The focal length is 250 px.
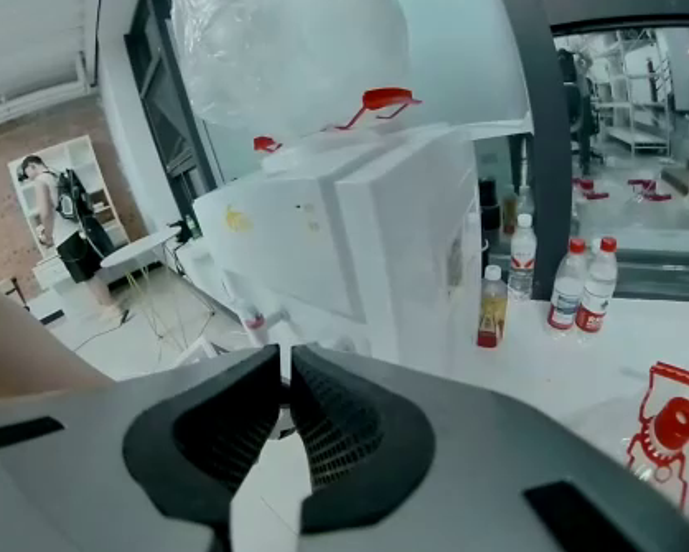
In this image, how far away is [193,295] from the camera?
7.000ft

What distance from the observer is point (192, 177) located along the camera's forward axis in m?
2.005

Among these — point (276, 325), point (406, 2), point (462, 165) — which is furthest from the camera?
point (406, 2)

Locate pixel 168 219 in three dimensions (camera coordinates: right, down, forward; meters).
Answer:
(-1.866, -0.540, 2.190)

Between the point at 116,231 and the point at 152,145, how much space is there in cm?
138.0

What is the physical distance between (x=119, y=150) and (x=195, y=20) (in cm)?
343.7

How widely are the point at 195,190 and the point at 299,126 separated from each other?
2475mm

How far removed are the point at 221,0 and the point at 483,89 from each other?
70.1 cm

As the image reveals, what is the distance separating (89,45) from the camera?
1035 mm

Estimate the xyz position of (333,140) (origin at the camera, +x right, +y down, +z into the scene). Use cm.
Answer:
(-0.6, -13.2, 22.4)

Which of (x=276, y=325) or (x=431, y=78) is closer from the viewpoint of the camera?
(x=276, y=325)

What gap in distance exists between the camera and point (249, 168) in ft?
4.198

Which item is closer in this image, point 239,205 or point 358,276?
point 358,276

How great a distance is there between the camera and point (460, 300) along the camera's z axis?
34.0cm

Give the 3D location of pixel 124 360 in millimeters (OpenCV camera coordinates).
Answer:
(-1614, 751, 1461)

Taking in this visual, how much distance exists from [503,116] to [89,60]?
4.039 m

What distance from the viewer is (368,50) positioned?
0.171m

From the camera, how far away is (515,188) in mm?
891

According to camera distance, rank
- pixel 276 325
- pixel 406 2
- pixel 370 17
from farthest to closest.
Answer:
pixel 406 2, pixel 276 325, pixel 370 17

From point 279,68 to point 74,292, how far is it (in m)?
3.514

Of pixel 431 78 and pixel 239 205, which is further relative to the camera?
pixel 431 78

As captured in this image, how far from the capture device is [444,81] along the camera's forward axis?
0.572 m

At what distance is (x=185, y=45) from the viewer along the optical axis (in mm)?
146
